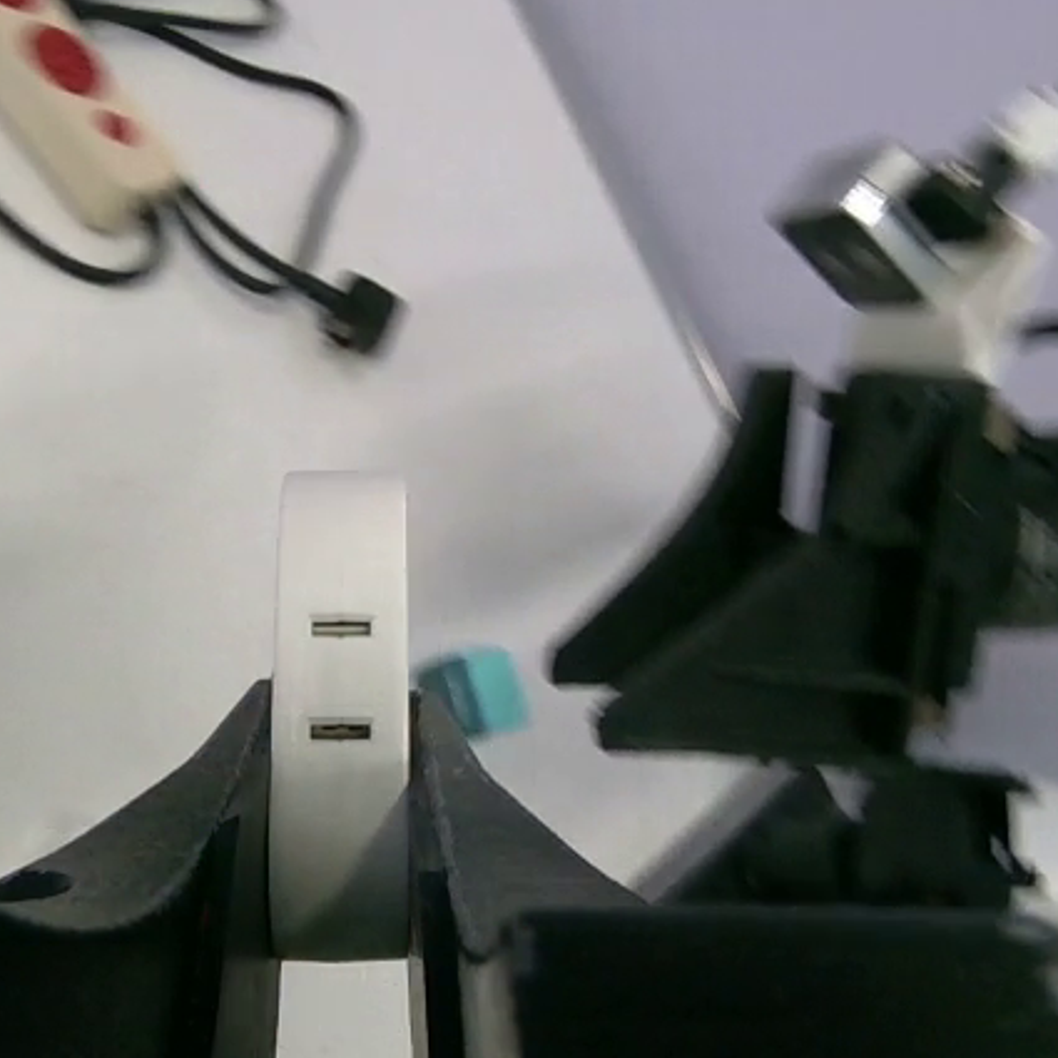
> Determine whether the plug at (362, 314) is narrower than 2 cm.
no
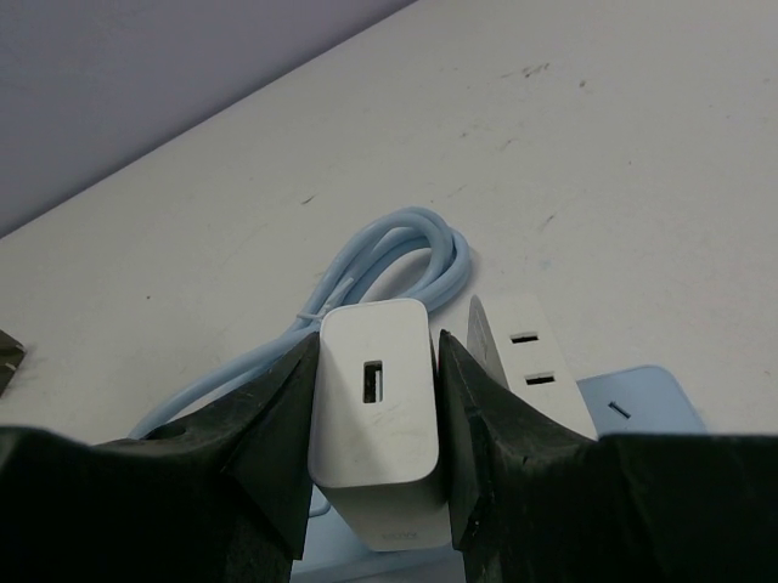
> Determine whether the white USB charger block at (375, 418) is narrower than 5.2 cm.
yes
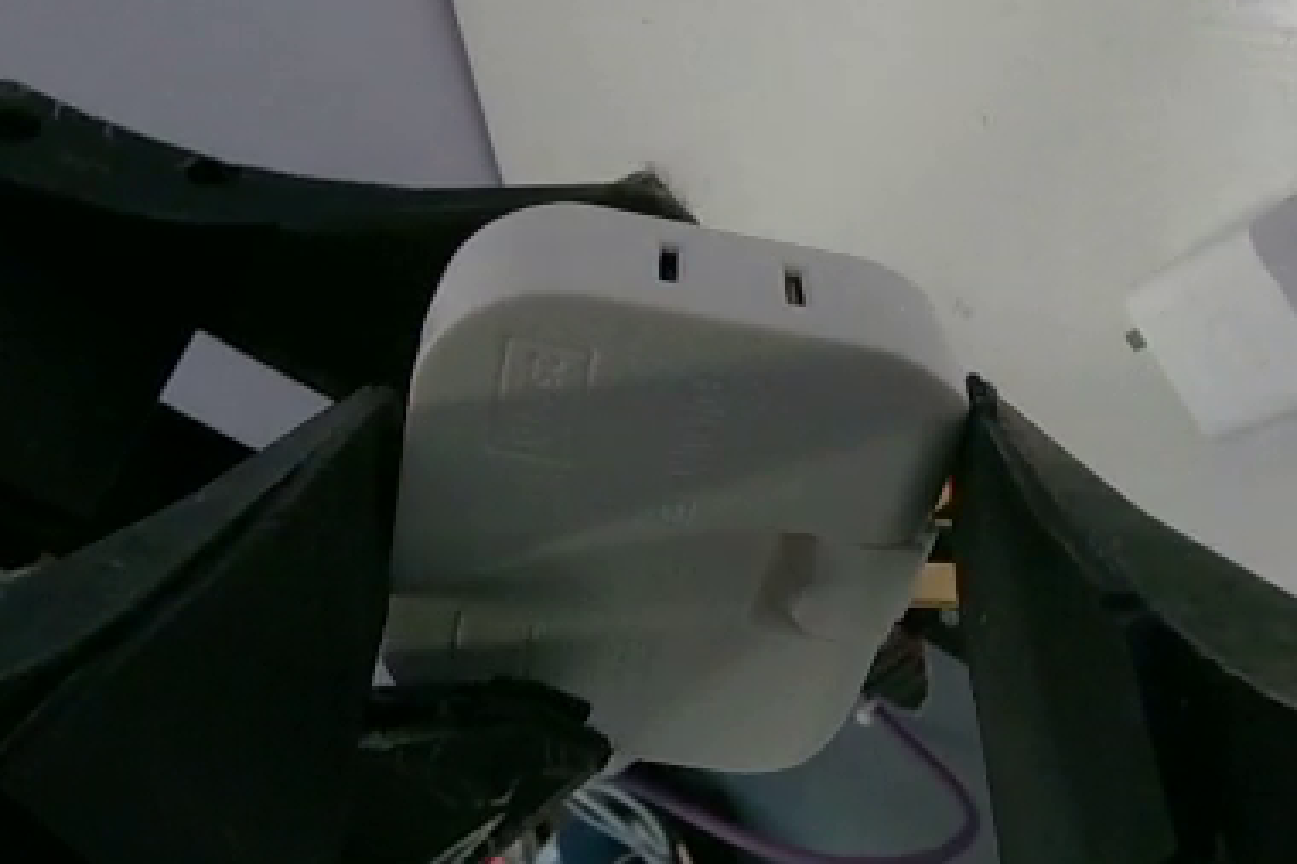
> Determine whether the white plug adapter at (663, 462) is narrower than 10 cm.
yes
